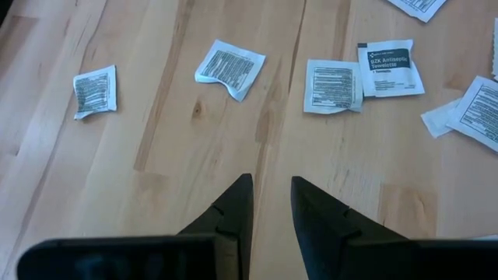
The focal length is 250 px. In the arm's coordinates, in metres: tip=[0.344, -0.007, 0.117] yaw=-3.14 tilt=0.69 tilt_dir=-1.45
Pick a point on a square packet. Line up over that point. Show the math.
Square packet: pixel (390, 72)
Spot straight below the gripper: (276, 207)
Error right in the image ≈ 0.106 m
Error up in the image ≈ 0.116 m
Image right, in the arm's axes = (cos(yaw), sin(yaw)) = (cos(-3.14), sin(-3.14)) = (-1.000, -0.002)
Image up, in the arm's axes = (-sin(yaw), cos(yaw)) = (0.002, -1.000)
Move = error right × image right + error up × image up = 0.106 × (-1.000, -0.002) + 0.116 × (0.002, -1.000) = (-0.106, -0.116) m
Goal = tip + move = (0.344, -0.007) + (-0.106, -0.116) = (0.238, -0.123) m
Length of the move = √((-0.106)² + (-0.116)²) = 0.157 m
Lined up to begin with (within 0.02 m)? 0.157 ≥ 0.02, so no
